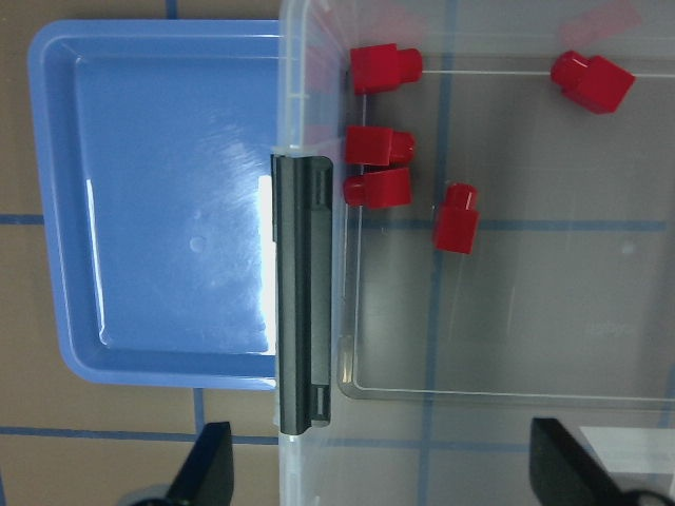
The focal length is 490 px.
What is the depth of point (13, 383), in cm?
51.9
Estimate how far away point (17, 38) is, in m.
0.43
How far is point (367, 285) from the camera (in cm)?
47.1
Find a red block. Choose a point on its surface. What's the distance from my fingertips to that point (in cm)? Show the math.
Where the fingertips would meet: pixel (378, 430), depth: about 16.0 cm
Red block: pixel (596, 83), depth: about 38.3 cm
Forward = object depth - fingertip depth = 38.3 - 16.0 = 22.3 cm
Right of the fingertips: about 18.9 cm
Down from the fingertips: about -19.2 cm
Distance = sqrt(forward^2 + right^2 + down^2) = sqrt(22.3^2 + 18.9^2 + (-19.2)^2) = 35.0 cm
